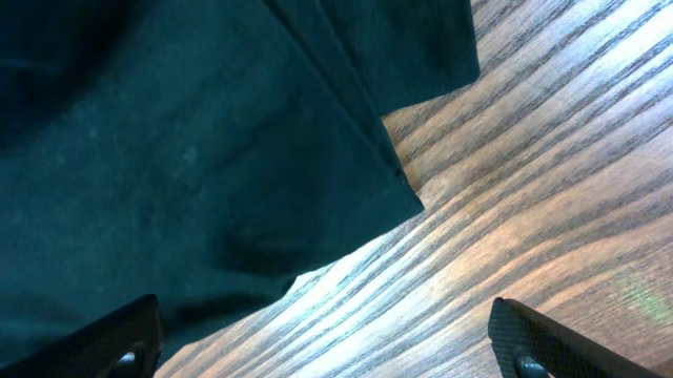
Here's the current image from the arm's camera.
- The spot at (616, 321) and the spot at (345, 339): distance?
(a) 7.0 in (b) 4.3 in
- b
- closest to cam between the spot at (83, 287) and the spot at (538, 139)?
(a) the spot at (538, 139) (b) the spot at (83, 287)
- a
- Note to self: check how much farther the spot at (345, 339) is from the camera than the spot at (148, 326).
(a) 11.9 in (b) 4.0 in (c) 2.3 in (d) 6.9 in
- c
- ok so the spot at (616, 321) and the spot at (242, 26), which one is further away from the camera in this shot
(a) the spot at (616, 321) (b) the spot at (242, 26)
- a
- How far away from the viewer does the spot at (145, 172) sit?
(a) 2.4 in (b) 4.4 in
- b
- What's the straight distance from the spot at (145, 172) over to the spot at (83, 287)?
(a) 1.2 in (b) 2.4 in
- b
